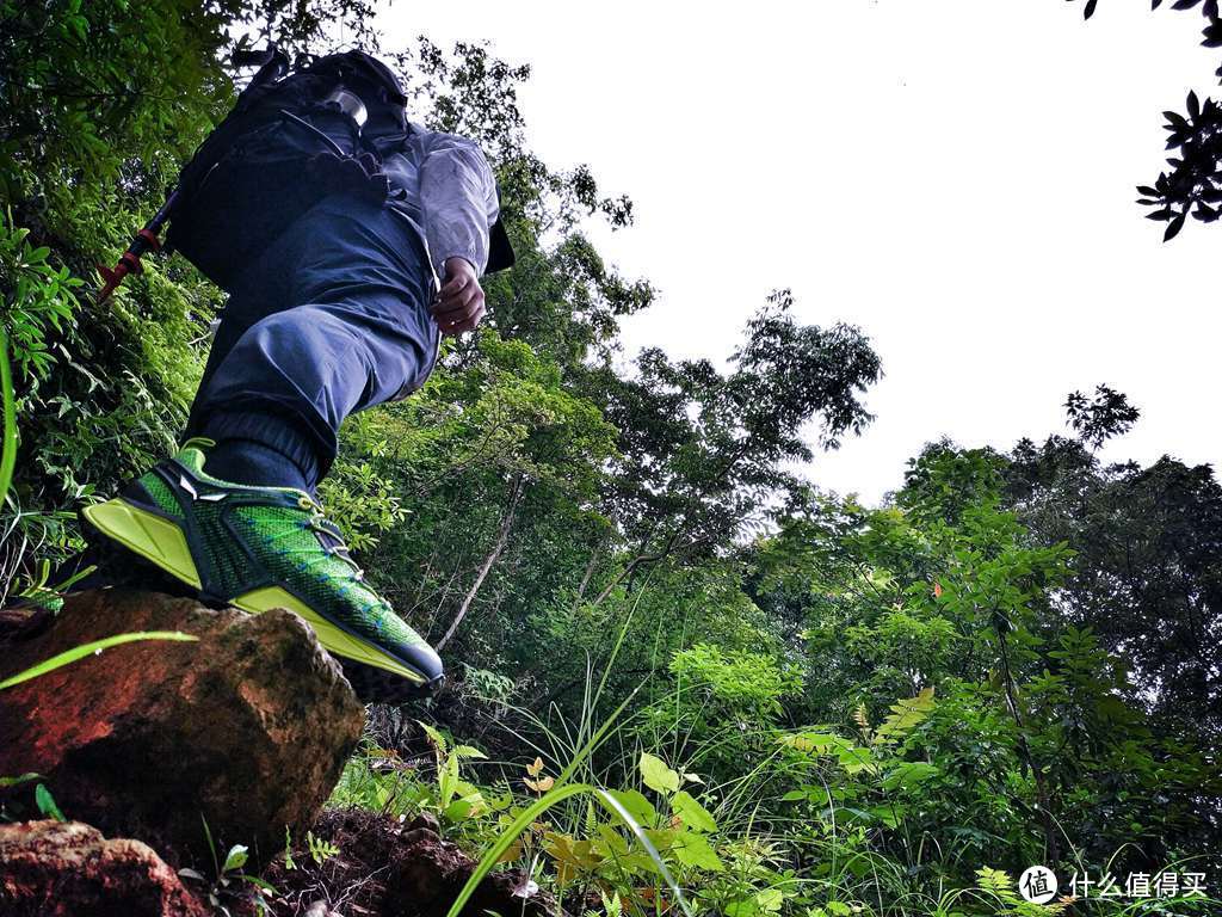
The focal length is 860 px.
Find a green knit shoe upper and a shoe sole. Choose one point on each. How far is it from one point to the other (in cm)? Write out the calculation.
Green knit shoe upper: pixel (261, 559), depth ~ 64.8 cm
Shoe sole: pixel (259, 601), depth ~ 64.8 cm
Gap across the image ~ 3.1 cm
Depth gap = 64.8 - 64.8 = 0.0 cm
Straight-line distance = sqrt(gap across the image**2 + depth gap**2) = sqrt(3.1**2 + 0.0**2) = 3.1 cm
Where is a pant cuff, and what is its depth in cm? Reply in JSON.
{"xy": [267, 438], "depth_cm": 68.8}
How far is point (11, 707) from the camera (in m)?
0.547
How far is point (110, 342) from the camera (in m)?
1.028
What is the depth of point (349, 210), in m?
0.859
